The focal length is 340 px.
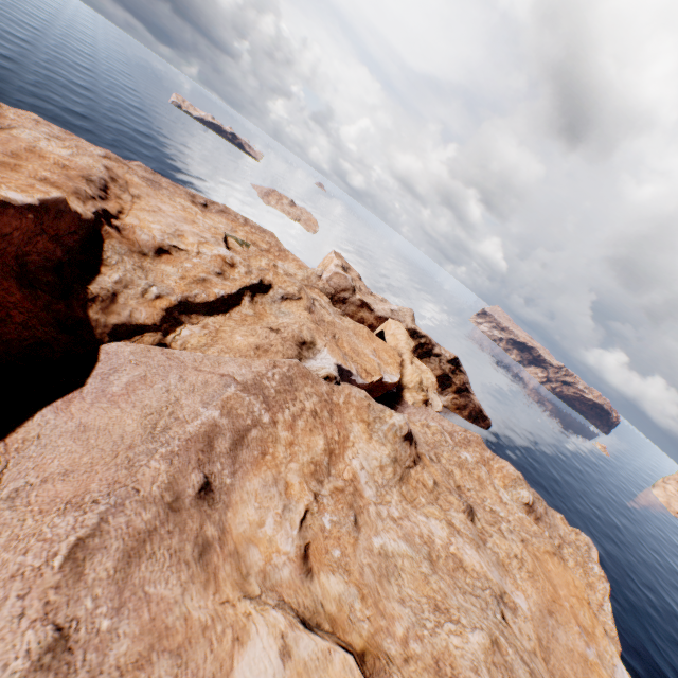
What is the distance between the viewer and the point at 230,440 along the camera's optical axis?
18.7 m

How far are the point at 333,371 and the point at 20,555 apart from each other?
22481 millimetres

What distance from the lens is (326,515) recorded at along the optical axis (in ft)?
67.1

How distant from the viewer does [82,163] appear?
102ft

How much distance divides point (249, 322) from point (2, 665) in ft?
90.4

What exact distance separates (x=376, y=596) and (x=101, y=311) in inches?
956

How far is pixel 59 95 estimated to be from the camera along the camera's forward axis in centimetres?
7619

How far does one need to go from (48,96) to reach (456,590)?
4254 inches

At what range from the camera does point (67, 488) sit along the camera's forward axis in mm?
13789

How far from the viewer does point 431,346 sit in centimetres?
7225

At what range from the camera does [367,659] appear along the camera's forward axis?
50.3ft

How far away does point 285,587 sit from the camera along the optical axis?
1578 centimetres

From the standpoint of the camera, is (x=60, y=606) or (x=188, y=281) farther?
(x=188, y=281)

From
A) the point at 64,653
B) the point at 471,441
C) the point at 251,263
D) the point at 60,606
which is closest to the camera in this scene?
the point at 64,653

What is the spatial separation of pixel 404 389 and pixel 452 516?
27.6m

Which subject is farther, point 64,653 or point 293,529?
point 293,529

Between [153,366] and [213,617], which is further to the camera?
[153,366]

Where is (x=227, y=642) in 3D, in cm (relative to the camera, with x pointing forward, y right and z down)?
(1197, -395, 1072)

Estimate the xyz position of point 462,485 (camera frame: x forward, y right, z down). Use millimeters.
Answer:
(34469, 12549, 14919)

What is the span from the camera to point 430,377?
196 feet

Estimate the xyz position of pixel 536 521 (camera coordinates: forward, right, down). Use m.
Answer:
(44.28, 25.81, 23.87)

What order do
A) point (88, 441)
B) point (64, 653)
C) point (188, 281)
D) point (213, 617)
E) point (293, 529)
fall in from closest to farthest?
point (64, 653) → point (213, 617) → point (88, 441) → point (293, 529) → point (188, 281)

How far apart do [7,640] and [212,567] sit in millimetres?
6150
